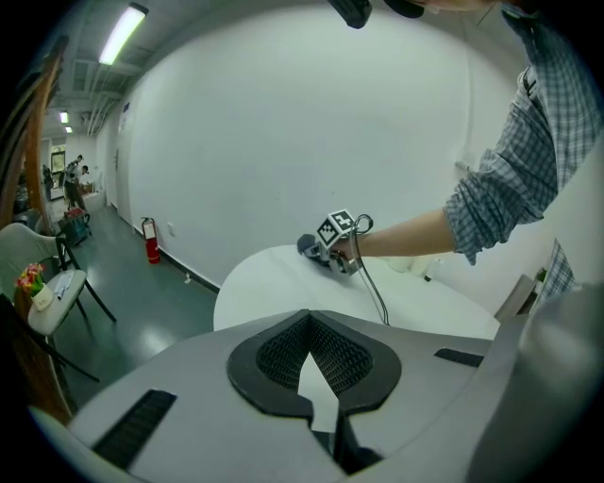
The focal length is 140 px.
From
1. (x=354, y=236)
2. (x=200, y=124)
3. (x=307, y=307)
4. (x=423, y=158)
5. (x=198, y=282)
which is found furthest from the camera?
(x=198, y=282)

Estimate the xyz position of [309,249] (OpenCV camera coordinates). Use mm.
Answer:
(11, 27, 444)

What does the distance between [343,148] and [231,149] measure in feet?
1.846

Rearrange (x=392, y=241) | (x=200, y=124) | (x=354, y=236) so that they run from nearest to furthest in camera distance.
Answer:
(x=392, y=241) < (x=354, y=236) < (x=200, y=124)

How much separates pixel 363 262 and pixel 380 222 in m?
0.191

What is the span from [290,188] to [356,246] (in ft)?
1.414

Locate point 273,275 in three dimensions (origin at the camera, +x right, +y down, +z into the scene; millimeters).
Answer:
(-82, 90, 355)

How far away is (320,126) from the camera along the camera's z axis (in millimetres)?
502

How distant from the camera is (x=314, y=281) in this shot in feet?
1.238

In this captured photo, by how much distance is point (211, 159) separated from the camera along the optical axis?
66.7cm

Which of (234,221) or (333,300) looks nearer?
(333,300)

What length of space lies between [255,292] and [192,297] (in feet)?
3.644

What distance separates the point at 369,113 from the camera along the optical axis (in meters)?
0.436

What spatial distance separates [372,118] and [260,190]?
59.3 centimetres

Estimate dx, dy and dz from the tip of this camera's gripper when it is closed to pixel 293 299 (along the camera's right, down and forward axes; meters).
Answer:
(-0.035, 0.077, 0.193)

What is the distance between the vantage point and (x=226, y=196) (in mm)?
717

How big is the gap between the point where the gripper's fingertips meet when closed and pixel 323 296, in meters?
0.242

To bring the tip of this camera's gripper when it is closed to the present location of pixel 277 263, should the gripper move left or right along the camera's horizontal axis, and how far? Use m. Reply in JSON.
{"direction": "left", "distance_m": 0.088}

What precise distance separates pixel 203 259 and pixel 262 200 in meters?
0.716

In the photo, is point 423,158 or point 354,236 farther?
point 423,158

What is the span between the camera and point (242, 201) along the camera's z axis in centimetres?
70.2

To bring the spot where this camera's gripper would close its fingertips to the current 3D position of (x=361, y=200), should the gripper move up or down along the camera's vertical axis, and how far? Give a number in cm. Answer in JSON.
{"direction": "up", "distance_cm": 22.3}

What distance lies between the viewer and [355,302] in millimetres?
339

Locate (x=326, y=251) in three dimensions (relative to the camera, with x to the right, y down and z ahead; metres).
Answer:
(0.055, 0.028, 0.379)

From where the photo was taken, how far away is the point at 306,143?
1.773 ft

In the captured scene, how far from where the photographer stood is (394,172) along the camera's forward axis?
19.39 inches

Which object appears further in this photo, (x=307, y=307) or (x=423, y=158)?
(x=423, y=158)
